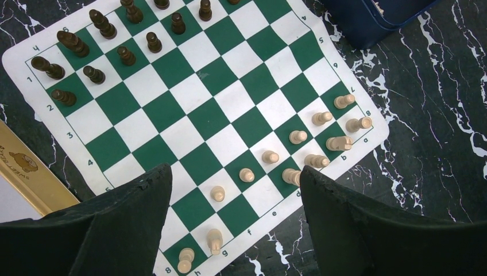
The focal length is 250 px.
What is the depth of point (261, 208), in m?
0.29
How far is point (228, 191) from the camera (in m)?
0.29
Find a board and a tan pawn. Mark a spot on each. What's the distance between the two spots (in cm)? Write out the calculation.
Board: pixel (212, 99), depth ≈ 29.2 cm
Tan pawn: pixel (346, 100), depth ≈ 29.2 cm
Difference across the image ≈ 15.8 cm
Depth difference = 29.2 - 29.2 = 0.0 cm
Distance = √(difference across the image² + depth difference²) = √(15.8² + 0.0²) = 15.8 cm
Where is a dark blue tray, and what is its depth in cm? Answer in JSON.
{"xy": [366, 26], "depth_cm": 28.4}
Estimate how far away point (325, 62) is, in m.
0.31
